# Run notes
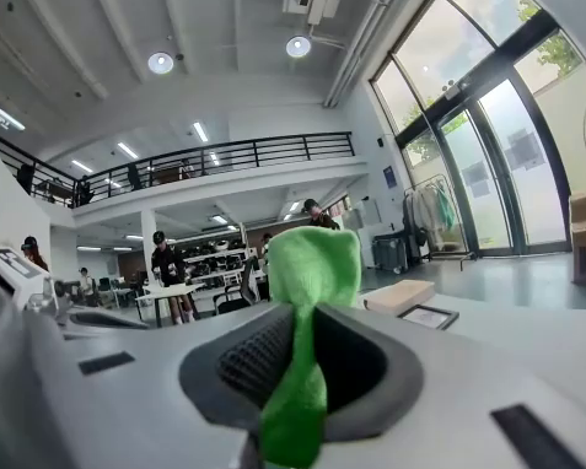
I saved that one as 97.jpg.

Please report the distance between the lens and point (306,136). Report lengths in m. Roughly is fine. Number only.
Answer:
4.2
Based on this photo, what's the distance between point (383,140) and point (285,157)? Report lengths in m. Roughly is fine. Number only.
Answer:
2.3
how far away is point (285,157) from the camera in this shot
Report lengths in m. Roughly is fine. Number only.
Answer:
4.2
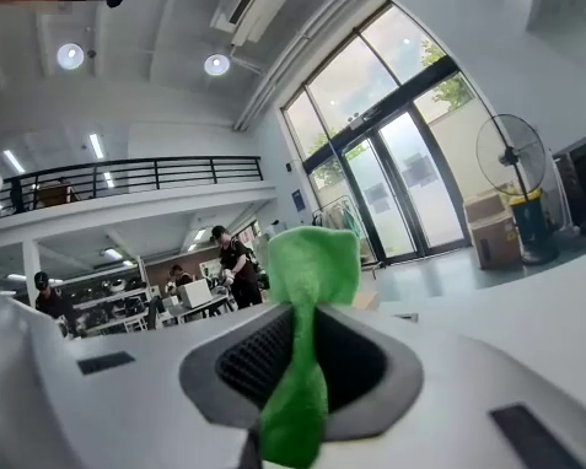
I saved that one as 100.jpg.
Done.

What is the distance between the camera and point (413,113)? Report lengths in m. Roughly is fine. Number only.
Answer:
2.1
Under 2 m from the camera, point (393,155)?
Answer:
No.
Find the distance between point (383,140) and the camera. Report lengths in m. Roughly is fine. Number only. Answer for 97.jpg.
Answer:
3.3
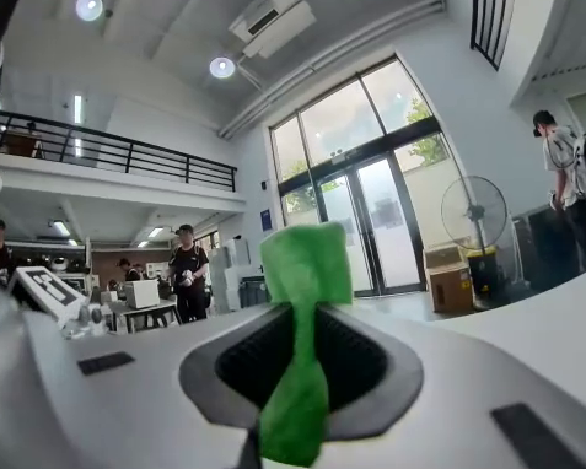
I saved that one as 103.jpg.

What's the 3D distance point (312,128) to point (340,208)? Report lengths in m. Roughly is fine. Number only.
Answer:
1.9
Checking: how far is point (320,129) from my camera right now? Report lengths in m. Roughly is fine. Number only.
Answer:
3.6
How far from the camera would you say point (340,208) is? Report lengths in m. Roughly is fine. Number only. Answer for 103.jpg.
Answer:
3.4
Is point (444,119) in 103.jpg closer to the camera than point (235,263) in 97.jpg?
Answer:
Yes.
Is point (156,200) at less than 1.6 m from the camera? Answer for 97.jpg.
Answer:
No.
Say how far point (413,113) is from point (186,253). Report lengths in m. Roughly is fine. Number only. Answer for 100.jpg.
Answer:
8.1
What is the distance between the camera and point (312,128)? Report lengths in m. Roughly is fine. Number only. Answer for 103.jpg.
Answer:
3.7
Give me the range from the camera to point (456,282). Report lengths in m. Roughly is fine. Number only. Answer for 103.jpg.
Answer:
1.7
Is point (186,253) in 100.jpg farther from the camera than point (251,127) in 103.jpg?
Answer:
Yes.
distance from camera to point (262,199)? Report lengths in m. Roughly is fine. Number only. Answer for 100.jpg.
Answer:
4.5
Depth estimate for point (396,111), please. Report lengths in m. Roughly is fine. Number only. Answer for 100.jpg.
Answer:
2.3
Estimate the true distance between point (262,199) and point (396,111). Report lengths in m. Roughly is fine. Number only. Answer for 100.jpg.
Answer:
3.4
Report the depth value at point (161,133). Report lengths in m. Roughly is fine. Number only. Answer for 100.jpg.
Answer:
3.4
